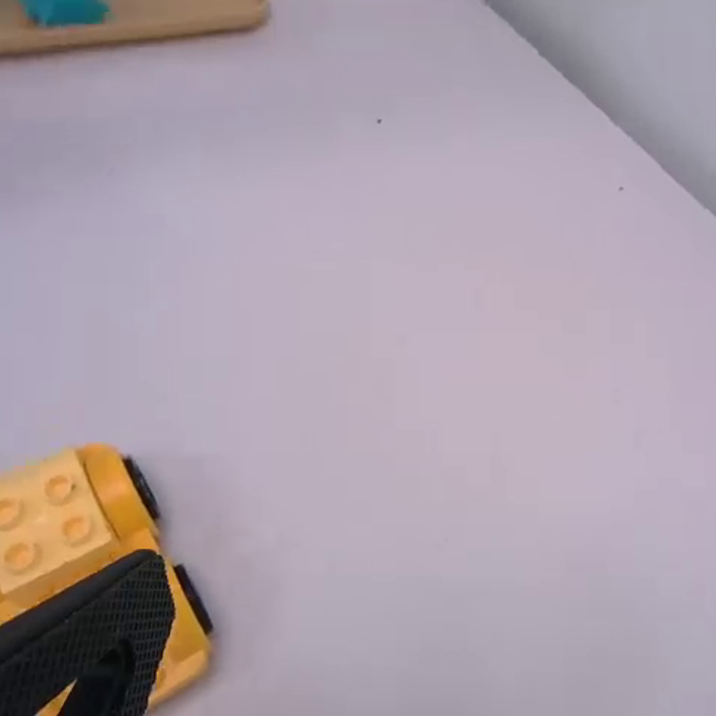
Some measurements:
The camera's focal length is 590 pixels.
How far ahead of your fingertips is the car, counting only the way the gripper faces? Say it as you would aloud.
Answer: seven centimetres
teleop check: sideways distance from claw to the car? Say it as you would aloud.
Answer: thirteen centimetres to the left
